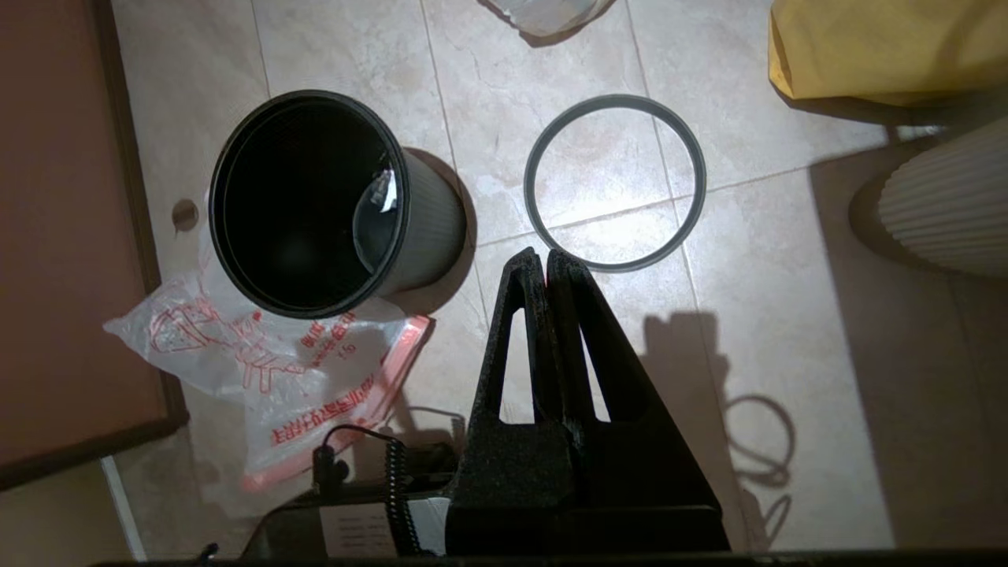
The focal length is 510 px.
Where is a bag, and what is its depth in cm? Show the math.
Position in the image: (313, 372)
Edges: (199, 262), (355, 423)
Size in the image = sqrt((355 - 199)^2 + (423 - 262)^2) = 224 px
Real size: about 35.1 cm
Depth = focal length * real size / size in the image = 510 * 35.1 / 224 = 79.9 cm
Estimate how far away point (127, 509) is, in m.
0.966
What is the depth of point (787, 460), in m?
0.687
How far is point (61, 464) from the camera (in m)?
0.736
